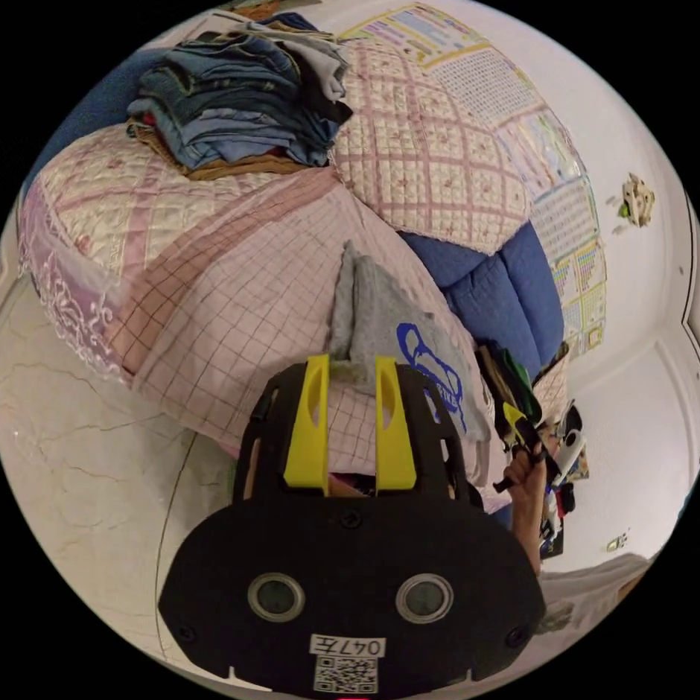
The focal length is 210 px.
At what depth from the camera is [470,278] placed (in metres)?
1.293

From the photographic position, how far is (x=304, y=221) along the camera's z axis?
528 millimetres

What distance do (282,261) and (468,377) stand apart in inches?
38.85

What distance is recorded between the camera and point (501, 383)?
1.187 m

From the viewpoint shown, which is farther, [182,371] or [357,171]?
[357,171]

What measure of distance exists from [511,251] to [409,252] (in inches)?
33.60

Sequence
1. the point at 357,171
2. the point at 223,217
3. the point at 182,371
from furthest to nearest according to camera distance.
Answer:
1. the point at 357,171
2. the point at 223,217
3. the point at 182,371

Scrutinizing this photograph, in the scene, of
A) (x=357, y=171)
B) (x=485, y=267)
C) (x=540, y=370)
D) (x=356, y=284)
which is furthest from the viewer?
(x=540, y=370)

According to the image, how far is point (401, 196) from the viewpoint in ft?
3.005

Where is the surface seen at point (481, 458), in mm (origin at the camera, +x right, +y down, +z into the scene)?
(570, 465, 723)

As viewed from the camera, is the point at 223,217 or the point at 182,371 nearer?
the point at 182,371

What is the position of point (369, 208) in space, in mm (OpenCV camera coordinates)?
(102, -774, 995)

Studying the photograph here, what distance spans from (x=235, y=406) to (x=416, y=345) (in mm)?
536

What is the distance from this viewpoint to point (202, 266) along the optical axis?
0.887 feet

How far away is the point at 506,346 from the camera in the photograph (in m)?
1.479

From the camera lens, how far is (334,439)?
12.85 inches

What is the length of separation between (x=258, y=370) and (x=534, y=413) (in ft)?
4.966

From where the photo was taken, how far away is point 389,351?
0.497m

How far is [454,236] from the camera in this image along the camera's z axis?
103.4cm

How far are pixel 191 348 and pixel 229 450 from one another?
144 millimetres

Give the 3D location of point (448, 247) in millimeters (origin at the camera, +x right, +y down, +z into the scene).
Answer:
(588, -622, 1097)

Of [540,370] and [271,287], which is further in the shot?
[540,370]
